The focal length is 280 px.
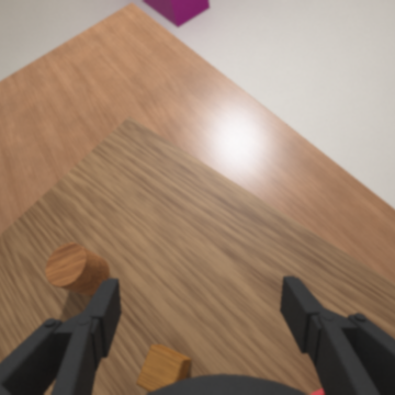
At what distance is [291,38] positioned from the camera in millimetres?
1508

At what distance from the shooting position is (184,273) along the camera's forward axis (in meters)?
0.316

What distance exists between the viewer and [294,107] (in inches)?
50.69

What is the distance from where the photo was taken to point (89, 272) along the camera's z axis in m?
0.296

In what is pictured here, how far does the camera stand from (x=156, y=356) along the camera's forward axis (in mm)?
252

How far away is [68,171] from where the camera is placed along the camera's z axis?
0.429 meters

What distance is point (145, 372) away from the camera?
24.8 cm

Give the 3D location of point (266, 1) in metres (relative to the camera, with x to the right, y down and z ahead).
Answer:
(0.412, -1.187, 1.713)

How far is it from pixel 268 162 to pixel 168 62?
282 mm

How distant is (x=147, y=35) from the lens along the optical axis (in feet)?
1.835

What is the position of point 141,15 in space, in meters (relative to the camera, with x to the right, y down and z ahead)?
(-0.123, -0.391, 0.600)

